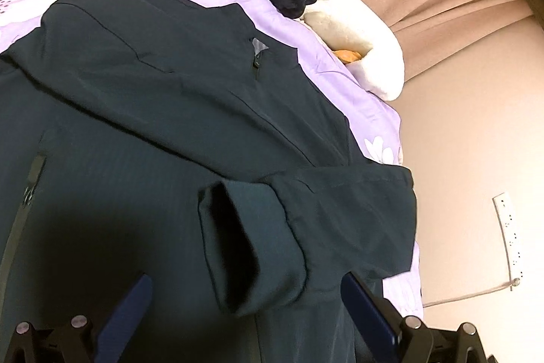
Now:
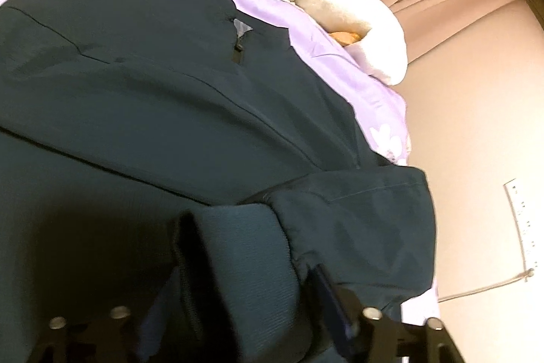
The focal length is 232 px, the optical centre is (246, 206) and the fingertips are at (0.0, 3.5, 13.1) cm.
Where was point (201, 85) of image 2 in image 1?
[230, 96]
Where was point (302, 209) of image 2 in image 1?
[293, 191]
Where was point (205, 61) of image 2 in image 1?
[233, 75]
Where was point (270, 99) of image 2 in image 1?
[281, 110]
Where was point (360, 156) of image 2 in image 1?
[351, 160]
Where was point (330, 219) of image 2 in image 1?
[313, 201]
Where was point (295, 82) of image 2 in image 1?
[300, 96]
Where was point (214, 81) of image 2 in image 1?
[239, 92]
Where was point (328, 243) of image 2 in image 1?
[312, 218]
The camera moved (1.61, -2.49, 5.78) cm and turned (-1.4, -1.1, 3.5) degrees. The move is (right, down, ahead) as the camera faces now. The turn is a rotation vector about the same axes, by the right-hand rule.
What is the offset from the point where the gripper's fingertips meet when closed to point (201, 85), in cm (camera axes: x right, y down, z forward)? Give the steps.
In image 1: (230, 96)
Lens distortion: too large to triangulate
Estimated depth: about 15.1 cm
Right of the camera: about -3.3 cm
Down from the camera: about -8.8 cm
From the fingertips = (right, down, depth) - fingertips = (-3.3, -8.8, 15.1) - (0.0, 3.5, 13.1) = (-3.3, -12.3, 2.0) cm
Is that point where the fingertips would close? no
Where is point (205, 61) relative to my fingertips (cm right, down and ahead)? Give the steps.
In image 1: (233, 75)
Lens distortion: too large to triangulate
Estimated depth: about 18.2 cm
Right of the camera: about -3.8 cm
Down from the camera: about -13.4 cm
From the fingertips = (right, down, depth) - fingertips = (-3.8, -13.4, 18.2) - (0.0, 3.5, 13.1) = (-3.8, -16.9, 5.1) cm
Is that point where the fingertips would close? no
